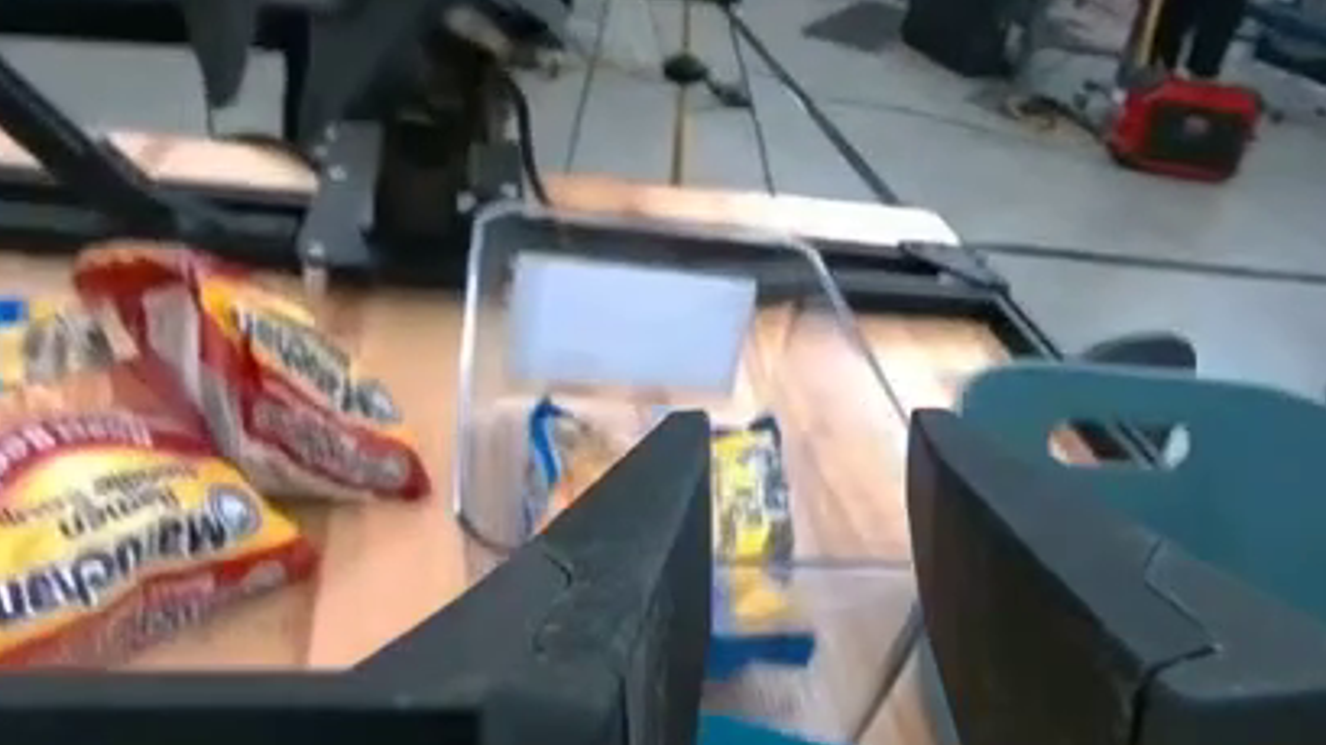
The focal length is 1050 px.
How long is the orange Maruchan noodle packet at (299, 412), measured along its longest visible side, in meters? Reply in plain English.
The actual length of the orange Maruchan noodle packet at (299, 412) is close to 0.137 m.
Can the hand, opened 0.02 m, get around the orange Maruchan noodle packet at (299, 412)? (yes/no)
no
